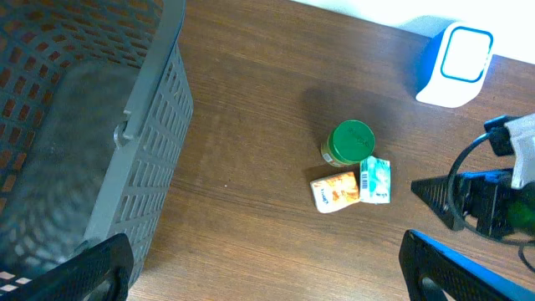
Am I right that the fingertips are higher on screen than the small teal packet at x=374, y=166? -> No.
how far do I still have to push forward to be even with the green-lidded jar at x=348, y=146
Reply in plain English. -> 0.310 meters from the fingertips.
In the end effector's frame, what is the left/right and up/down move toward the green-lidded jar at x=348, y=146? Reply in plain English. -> In the end effector's frame, pointing the fingers straight at the green-lidded jar at x=348, y=146 calls for a shift of 0.123 meters to the right and 0.106 meters down.
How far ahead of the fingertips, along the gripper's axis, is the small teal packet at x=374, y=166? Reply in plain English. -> 0.329 meters forward.
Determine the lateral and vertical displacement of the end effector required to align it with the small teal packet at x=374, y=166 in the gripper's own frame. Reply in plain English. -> Go 0.178 meters to the right and 0.152 meters down.
